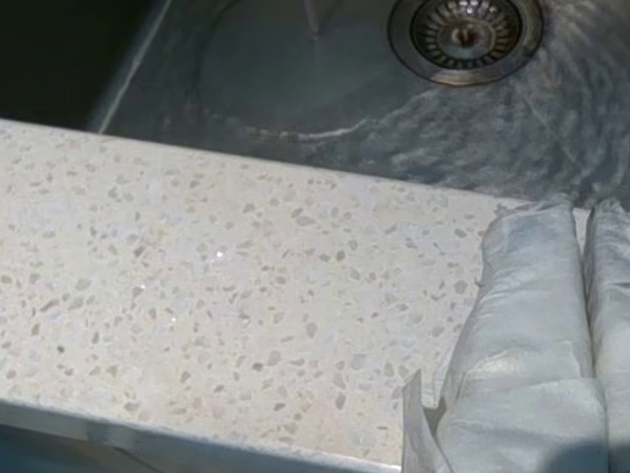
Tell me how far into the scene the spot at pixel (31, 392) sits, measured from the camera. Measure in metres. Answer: 0.260 m
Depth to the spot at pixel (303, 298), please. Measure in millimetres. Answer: 263 mm
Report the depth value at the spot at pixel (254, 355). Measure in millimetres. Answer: 254 mm
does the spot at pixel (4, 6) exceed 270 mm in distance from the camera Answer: yep
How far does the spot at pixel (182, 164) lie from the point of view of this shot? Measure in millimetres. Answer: 299 mm
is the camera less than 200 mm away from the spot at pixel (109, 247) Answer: nope
